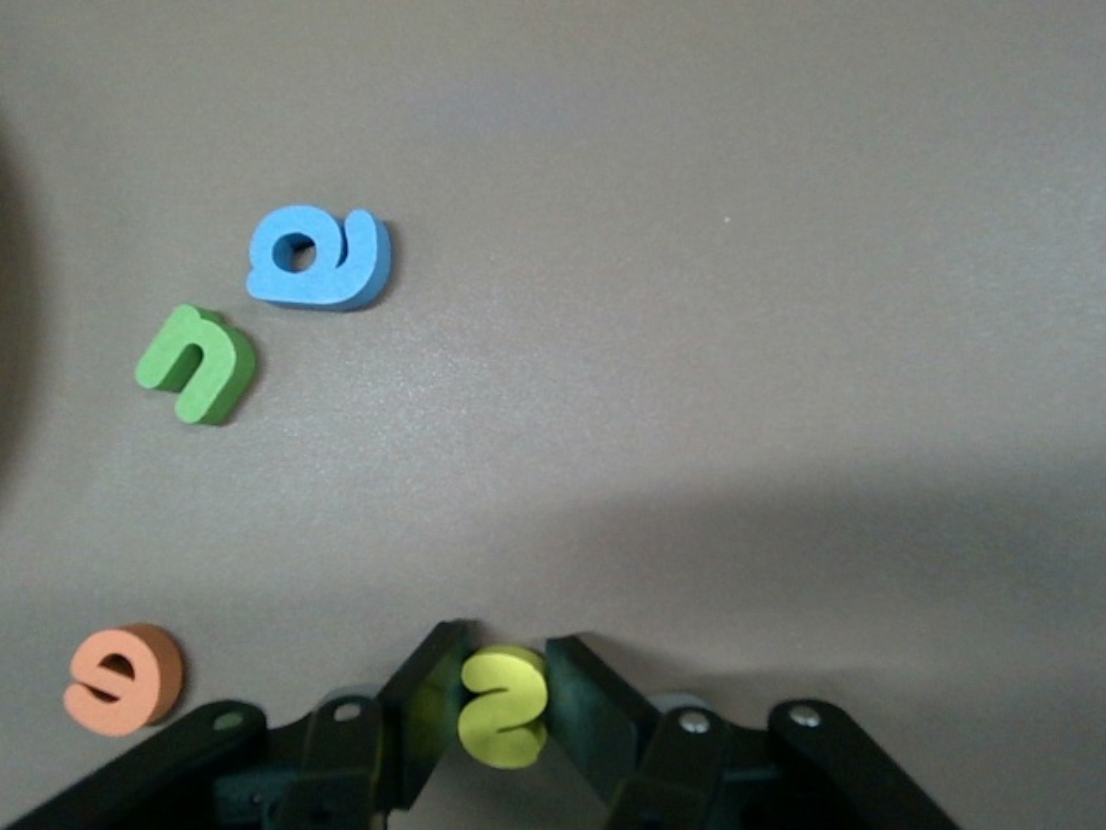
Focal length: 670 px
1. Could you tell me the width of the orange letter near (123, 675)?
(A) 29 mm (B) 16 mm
(A) 29 mm
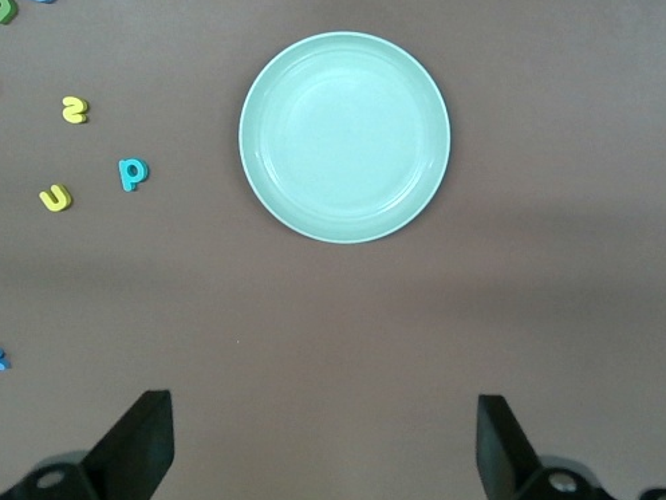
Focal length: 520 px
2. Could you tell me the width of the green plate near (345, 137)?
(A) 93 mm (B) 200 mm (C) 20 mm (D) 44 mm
(B) 200 mm
